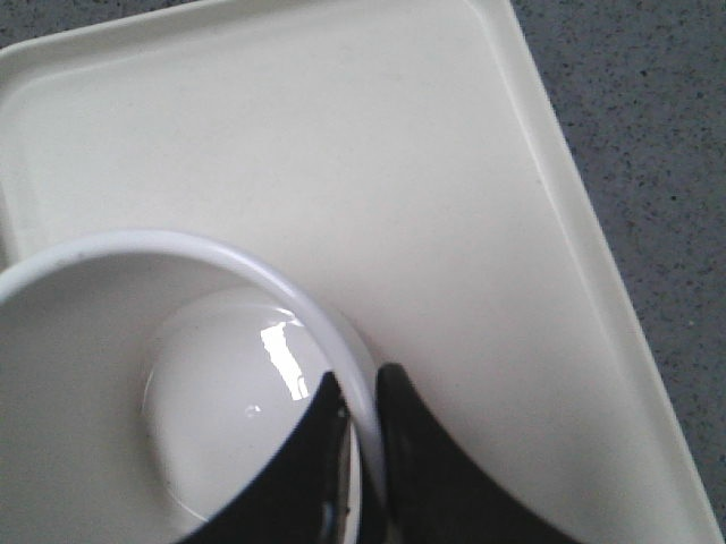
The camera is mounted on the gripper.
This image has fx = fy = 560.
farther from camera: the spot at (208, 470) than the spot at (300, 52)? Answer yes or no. No.
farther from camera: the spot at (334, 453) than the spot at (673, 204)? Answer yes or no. No.
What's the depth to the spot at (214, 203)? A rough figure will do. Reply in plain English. It's 22 centimetres away.
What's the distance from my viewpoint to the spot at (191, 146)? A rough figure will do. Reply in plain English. The spot at (191, 146) sits about 22 centimetres away.
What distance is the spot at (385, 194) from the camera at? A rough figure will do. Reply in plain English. Depth: 22 centimetres.
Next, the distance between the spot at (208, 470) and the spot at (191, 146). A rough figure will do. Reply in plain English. Approximately 12 centimetres.
